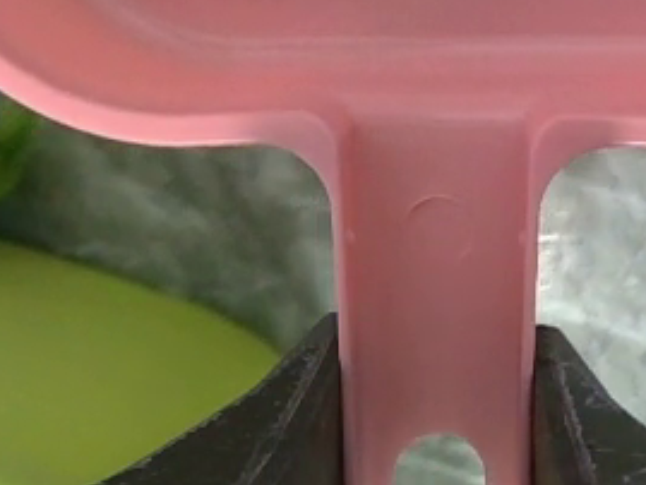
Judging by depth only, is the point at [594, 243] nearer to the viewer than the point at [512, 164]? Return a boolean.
False
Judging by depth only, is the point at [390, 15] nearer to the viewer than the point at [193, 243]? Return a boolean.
True
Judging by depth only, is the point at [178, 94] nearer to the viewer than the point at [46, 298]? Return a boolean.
True
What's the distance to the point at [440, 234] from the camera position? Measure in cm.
12.1 cm
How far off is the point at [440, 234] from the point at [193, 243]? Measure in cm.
9.3 cm
